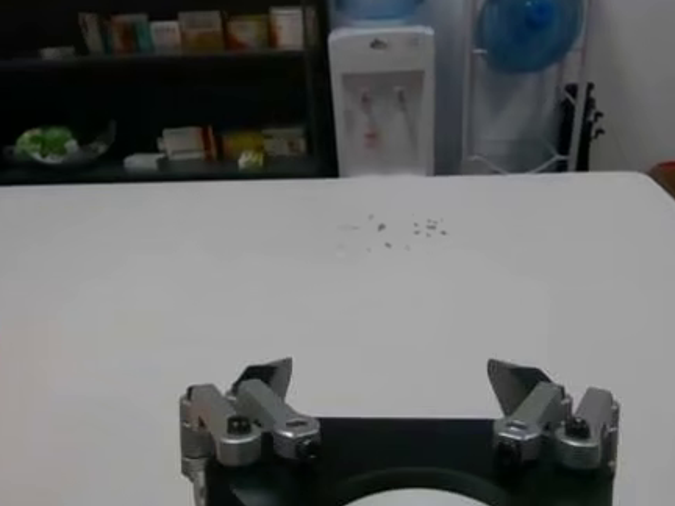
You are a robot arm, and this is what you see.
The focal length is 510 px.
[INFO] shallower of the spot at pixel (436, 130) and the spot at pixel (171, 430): spot at pixel (171, 430)
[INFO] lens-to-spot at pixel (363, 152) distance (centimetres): 160
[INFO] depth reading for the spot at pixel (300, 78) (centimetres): 184
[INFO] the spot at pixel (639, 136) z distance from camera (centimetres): 181
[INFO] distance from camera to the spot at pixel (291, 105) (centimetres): 189
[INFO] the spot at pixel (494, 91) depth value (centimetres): 180
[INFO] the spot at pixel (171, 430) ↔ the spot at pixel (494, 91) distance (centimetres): 175
